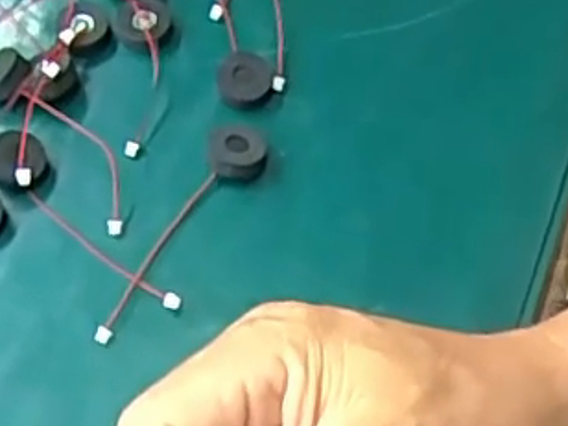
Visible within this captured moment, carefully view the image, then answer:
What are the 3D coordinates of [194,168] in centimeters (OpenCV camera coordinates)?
(-3.3, -1.6, 37.8)

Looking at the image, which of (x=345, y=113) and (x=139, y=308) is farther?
(x=345, y=113)

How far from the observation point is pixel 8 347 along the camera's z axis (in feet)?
1.132

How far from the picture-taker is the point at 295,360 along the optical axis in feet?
0.846

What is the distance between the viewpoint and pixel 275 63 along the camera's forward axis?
15.62 inches

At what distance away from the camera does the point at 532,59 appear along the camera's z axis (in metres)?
0.413

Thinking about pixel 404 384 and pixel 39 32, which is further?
pixel 39 32

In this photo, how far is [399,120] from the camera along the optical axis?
1.281 ft

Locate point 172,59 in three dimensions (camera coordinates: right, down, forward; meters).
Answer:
(-0.043, -0.059, 0.400)

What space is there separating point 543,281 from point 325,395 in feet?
0.453

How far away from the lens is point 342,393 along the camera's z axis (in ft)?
0.828

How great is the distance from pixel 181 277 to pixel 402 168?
3.57 inches

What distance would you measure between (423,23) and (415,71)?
2.3 centimetres

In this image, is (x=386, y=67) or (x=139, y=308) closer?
(x=139, y=308)

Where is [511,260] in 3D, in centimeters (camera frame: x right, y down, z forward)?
(8.0, 1.7, 36.7)

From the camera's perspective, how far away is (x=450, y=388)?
0.256 meters

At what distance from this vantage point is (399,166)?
381mm

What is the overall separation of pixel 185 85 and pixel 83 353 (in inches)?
4.45

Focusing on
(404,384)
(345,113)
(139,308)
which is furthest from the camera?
(345,113)

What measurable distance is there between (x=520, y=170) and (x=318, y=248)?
80mm

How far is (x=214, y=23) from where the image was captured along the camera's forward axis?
1.340ft

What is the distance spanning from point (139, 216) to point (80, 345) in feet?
0.169

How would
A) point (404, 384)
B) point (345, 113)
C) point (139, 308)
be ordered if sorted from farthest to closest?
1. point (345, 113)
2. point (139, 308)
3. point (404, 384)
